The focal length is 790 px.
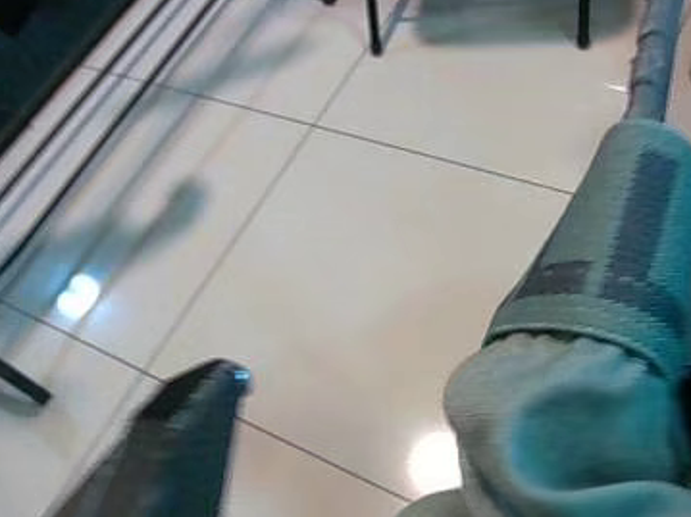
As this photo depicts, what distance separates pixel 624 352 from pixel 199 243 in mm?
1200

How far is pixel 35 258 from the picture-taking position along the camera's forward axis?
1.347 meters

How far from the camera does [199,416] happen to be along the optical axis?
96mm

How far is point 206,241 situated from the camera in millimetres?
1269

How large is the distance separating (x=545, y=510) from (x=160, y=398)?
0.165 ft

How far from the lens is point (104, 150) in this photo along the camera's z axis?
1.452 metres

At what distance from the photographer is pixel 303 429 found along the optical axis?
41.44 inches

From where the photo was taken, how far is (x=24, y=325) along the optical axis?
1271 mm

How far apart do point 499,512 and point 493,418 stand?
0.012 m

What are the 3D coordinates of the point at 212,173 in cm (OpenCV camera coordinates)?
(-22.2, -14.4, 134.7)

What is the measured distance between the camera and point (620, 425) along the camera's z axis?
0.098m

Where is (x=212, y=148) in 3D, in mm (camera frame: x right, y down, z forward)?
(-227, -190, 1380)

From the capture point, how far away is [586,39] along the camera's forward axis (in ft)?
4.228

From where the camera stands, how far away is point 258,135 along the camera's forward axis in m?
1.369

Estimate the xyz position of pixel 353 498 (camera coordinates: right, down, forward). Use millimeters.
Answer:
(11, 306, 991)
